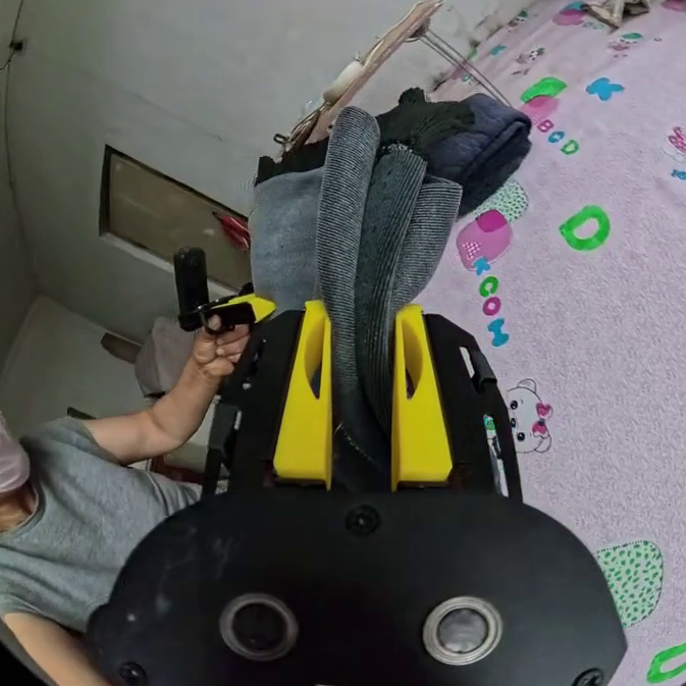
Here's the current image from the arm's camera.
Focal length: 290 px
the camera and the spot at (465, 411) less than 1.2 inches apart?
no
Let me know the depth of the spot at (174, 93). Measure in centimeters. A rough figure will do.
Maybe 80 centimeters.
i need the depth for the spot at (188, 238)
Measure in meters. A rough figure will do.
Its depth is about 1.75 meters.
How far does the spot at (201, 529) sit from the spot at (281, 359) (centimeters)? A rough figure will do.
Looks like 5 centimeters.
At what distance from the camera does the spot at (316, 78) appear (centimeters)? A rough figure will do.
Roughly 81 centimeters from the viewpoint.
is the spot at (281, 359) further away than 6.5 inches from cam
no
